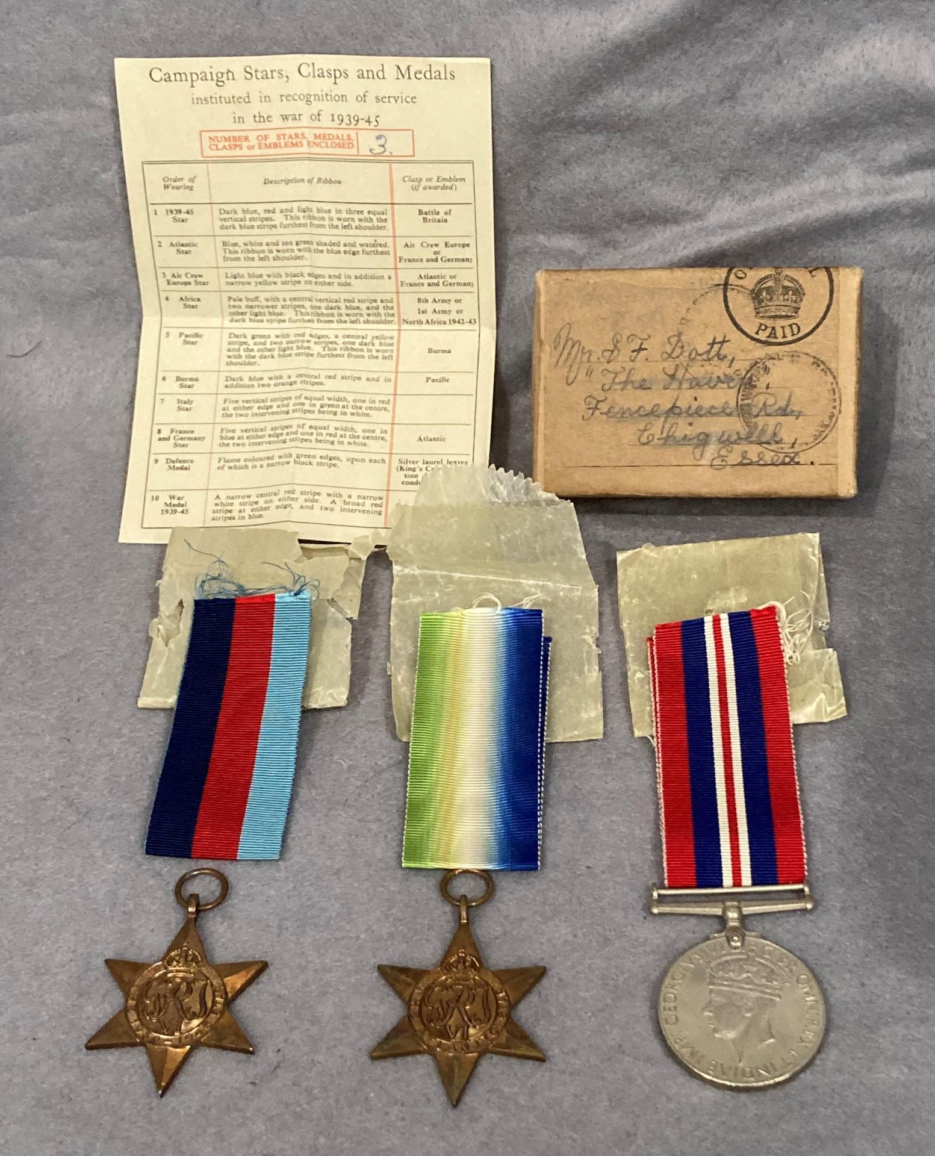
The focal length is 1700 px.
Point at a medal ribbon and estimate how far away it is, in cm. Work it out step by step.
Position in the image: (726, 751)
Opposite edges: (714, 615), (737, 885)
Size in the image = √((737 - 714)² + (885 - 615)²) = 271 px
Actual size ≈ 6.2 cm
Depth = focal length · actual size / size in the image = 1700 · 6.2 / 271 = 38.9 cm
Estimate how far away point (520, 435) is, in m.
0.45
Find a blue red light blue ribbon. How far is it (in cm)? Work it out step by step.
Position in the image: (233, 730)
Opposite edges: (206, 857), (264, 595)
Size in the image = √((264 - 206)² + (857 - 595)²) = 268 px
Actual size ≈ 6.3 cm
Depth = focal length · actual size / size in the image = 1700 · 6.3 / 268 = 40.0 cm
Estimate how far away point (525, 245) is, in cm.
43.9
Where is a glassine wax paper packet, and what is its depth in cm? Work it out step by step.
Position in the image: (503, 565)
Opposite edges: (422, 480), (602, 732)
Size in the image = √((602 - 422)² + (732 - 480)²) = 310 px
Actual size ≈ 7.6 cm
Depth = focal length · actual size / size in the image = 1700 · 7.6 / 310 = 41.7 cm
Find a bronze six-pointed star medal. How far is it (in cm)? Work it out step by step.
Position in the image: (458, 1008)
Opposite edges: (442, 1082), (488, 876)
Size in the image = √((488 - 442)² + (1082 - 876)²) = 211 px
Actual size ≈ 4.5 cm
Depth = focal length · actual size / size in the image = 1700 · 4.5 / 211 = 36.3 cm
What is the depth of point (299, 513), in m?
0.44
